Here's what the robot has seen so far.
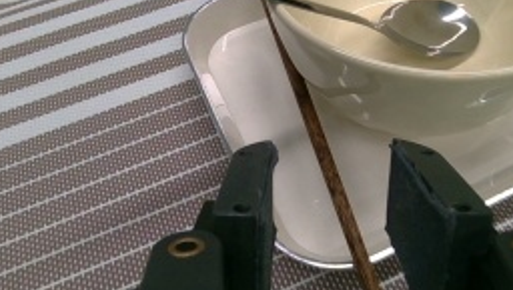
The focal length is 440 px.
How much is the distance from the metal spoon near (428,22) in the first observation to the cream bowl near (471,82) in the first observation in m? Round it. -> 0.09 m.
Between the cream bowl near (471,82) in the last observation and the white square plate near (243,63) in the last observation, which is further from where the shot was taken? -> The white square plate.
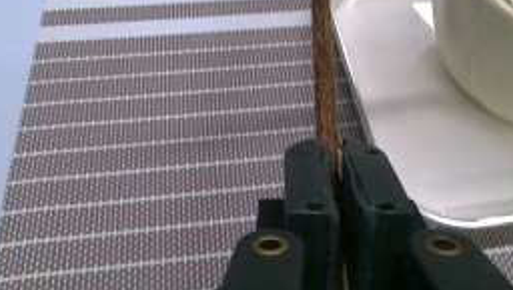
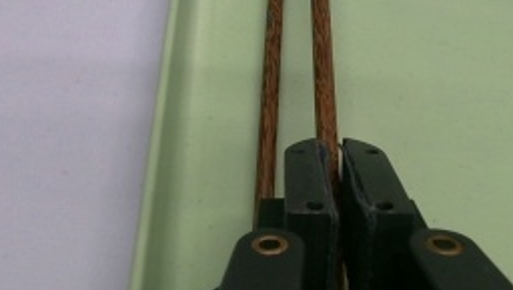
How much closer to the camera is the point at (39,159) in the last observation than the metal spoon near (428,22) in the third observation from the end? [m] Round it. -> 0.06 m.
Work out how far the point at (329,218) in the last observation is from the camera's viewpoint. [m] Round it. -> 0.08 m.
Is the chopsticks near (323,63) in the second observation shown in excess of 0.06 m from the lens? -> Yes.
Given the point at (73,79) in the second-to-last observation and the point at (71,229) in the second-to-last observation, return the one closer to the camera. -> The point at (71,229) in the second-to-last observation.
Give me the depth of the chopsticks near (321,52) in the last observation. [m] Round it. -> 0.16 m.
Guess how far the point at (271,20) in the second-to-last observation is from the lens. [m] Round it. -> 0.22 m.
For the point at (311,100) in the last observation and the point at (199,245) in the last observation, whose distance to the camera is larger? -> The point at (311,100) in the last observation.
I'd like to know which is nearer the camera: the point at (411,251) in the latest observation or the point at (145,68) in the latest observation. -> The point at (411,251) in the latest observation.
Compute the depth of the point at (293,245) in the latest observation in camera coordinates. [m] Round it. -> 0.07 m.
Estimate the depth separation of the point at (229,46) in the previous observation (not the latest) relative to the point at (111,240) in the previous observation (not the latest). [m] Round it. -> 0.05 m.
